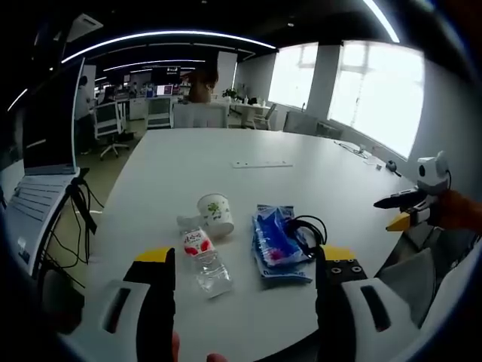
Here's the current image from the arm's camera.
<question>how far away is the white paper cup from the camera in this shot
In cm, please. Return JSON.</question>
<answer>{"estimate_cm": 33.3}</answer>
<question>Estimate the actual length of the white paper cup. In cm, please. Return JSON.</question>
<answer>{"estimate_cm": 9.6}</answer>
